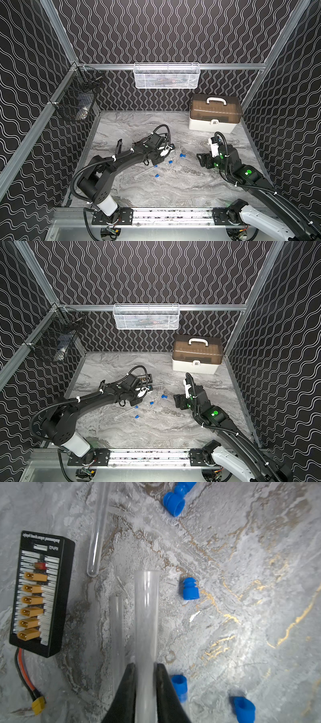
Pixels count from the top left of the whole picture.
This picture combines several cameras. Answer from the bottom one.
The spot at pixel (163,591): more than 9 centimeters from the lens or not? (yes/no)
Yes
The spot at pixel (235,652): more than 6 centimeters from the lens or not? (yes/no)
Yes
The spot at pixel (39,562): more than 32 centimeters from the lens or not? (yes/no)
No
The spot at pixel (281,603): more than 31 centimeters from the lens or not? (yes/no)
No
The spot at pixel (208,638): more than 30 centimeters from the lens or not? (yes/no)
No
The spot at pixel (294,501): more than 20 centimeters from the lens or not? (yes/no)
No
